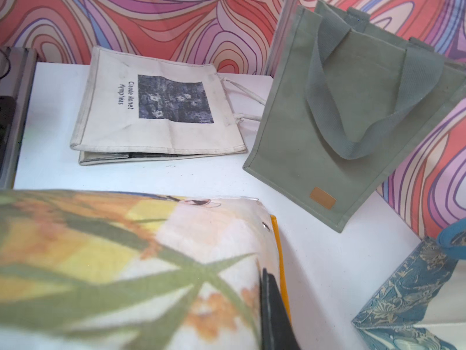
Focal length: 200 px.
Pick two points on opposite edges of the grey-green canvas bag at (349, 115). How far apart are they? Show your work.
Physical size ≈ 25.1 cm
Edges: (278, 67), (407, 154)
Size in pixels = √((407 - 278)² + (154 - 67)²) = 156 px
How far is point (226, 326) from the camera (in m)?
0.064
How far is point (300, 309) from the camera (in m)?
0.300
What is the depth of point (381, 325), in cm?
27.6
